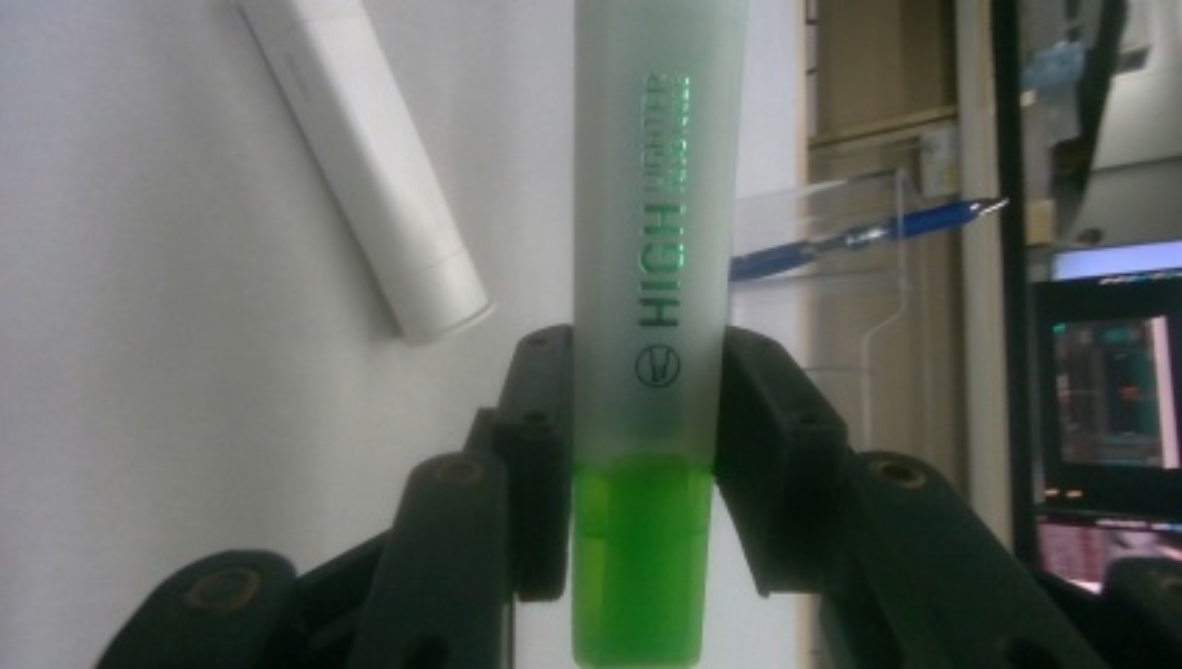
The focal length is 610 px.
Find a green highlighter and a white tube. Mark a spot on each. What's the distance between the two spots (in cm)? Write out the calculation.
Green highlighter: at (659, 48), depth ≈ 7.1 cm
White tube: at (313, 34), depth ≈ 13.0 cm
Offset across the image ≈ 7.5 cm
Depth offset = 13.0 - 7.1 = 5.9 cm
Straight-line distance = √(offset across the image² + depth offset²) = √(7.5² + 5.9²) = 9.5 cm
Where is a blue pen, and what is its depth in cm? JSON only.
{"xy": [765, 263], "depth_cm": 28.1}
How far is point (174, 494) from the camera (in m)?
0.123
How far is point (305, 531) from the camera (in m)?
0.145
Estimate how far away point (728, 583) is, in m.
0.337
